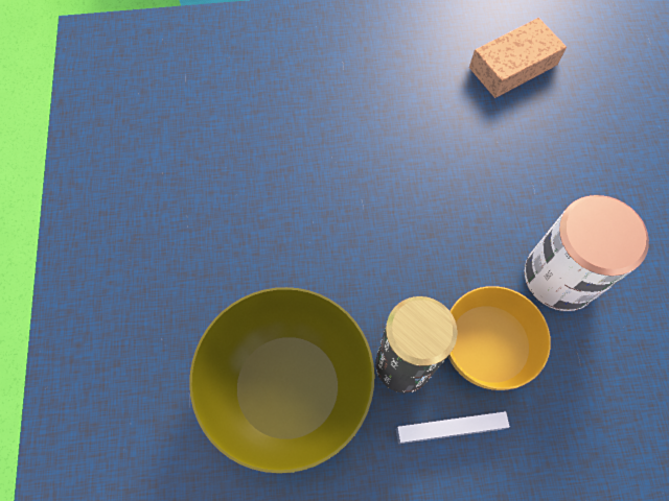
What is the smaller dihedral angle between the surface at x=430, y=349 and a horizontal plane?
0°
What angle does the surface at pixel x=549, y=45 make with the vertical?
90°
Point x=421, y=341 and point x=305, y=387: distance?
6.3 inches
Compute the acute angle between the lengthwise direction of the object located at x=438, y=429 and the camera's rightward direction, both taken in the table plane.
8°
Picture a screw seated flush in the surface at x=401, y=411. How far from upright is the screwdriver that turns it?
0°
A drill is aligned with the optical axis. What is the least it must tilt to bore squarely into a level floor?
22°
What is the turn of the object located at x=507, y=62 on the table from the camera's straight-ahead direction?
59°
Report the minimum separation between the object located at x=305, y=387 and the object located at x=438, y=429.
1.4 inches
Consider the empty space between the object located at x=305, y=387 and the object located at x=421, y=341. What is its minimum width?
0.3 inches
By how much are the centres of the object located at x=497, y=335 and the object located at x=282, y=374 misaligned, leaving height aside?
7.7 inches
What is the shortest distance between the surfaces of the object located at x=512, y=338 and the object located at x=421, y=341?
0.4 inches
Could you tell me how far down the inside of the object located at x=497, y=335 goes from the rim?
1.1 inches
